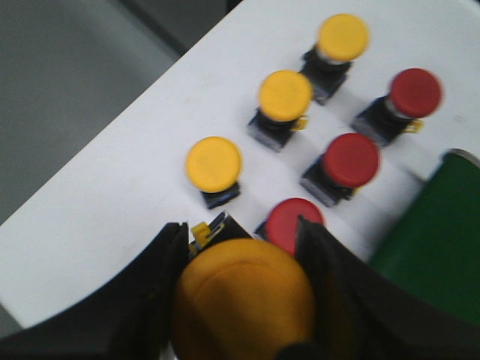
width of the red button @ (415, 89)? Answer in m. Round it. 0.04
Tell me the width of the yellow button @ (214, 159) in the real world. Answer in m. Round it. 0.04
What's the spatial distance between the yellow button @ (214, 159) and the red button @ (415, 89)? Answer in m. Round it. 0.15
